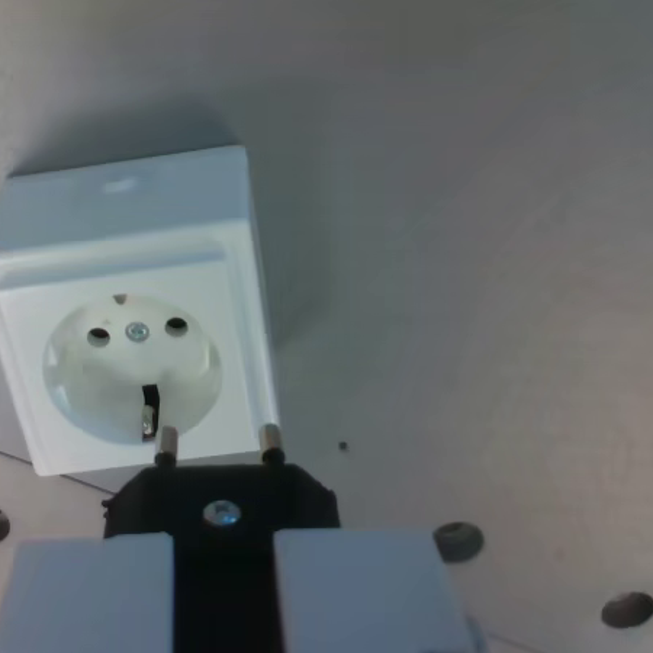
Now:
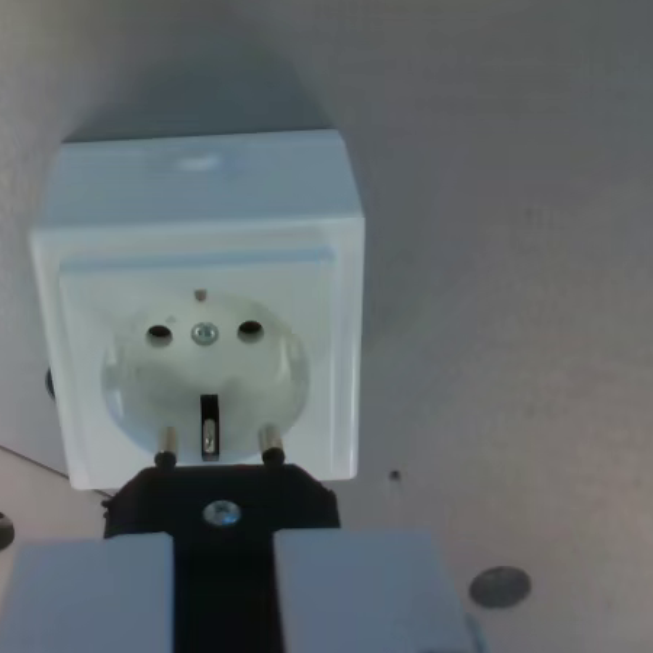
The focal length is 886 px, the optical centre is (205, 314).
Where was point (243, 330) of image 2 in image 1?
[170, 325]
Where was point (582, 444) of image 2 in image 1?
[505, 404]
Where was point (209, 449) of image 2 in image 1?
[147, 431]
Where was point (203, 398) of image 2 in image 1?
[145, 388]
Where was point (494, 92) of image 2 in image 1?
[373, 100]
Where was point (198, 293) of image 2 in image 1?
[117, 298]
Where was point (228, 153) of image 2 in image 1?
[145, 174]
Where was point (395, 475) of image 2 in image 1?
[343, 446]
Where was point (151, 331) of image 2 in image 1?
[92, 333]
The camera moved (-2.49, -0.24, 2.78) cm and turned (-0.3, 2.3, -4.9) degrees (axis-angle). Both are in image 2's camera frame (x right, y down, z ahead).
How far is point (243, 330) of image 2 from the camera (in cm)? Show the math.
In image 1: (170, 325)
Lens distortion: small
With the camera's turn undone = (170, 325) rotated by (0.3, -2.3, 4.9) degrees = (134, 316)
Disparity in x = 134 − 243 = -109 px
Pixels from centre = 134 − 205 = -71 px
Depth = (focal length × move right − pixels from centre × move ahead) / disparity = (886 × (-2.49) − (-71) × 2.78) / (-109) = (-2206.14 − (-197.38)) / (-109) = -2008.76 / (-109) = 18.4 cm
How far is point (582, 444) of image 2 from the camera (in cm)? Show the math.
In image 1: (505, 404)
Lens distortion: small
With the camera's turn undone = (505, 404) rotated by (0.3, -2.3, 4.9) degrees = (457, 422)
Disparity in x = 457 − 582 = -125 px
Pixels from centre = 457 − 205 = 252 px
Depth = (focal length × move right − pixels from centre × move ahead) / disparity = (886 × (-2.49) − 252 × 2.78) / (-125) = (-2206.14 − 700.56) / (-125) = -2906.7 / (-125) = 23.3 cm
